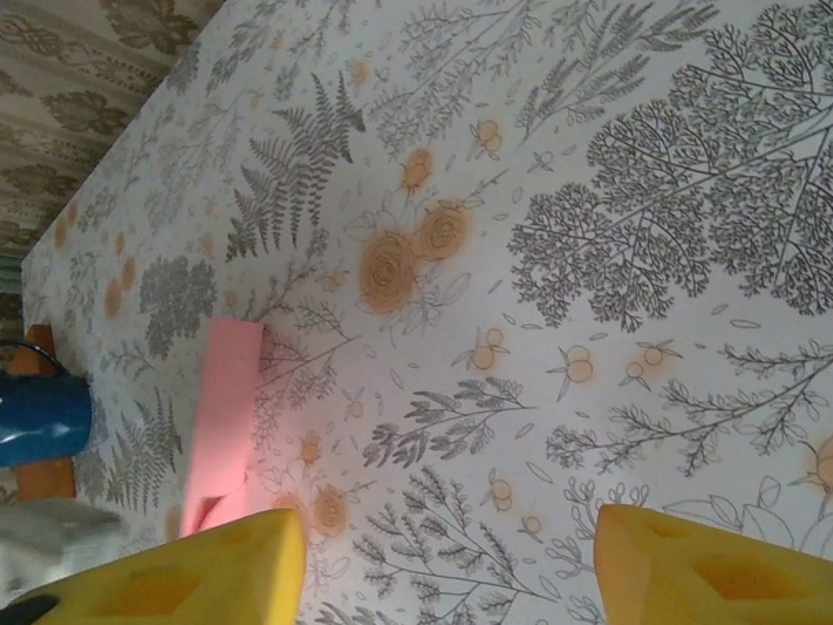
Aligning the TCP with the pink paper at [229, 381] requires a shift to the left.
The camera sees the pink paper at [229, 381] at a depth of 35.4 centimetres.
